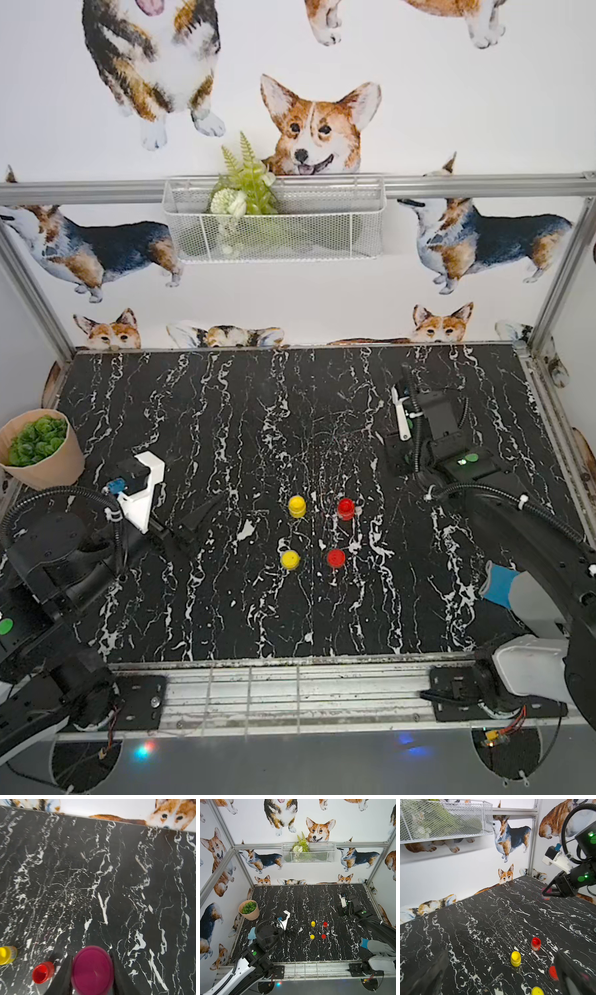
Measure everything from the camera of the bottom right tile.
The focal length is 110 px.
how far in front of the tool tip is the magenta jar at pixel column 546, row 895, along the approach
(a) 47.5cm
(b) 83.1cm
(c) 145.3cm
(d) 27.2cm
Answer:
(d) 27.2cm
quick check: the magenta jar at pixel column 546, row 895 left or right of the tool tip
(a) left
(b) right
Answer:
(b) right
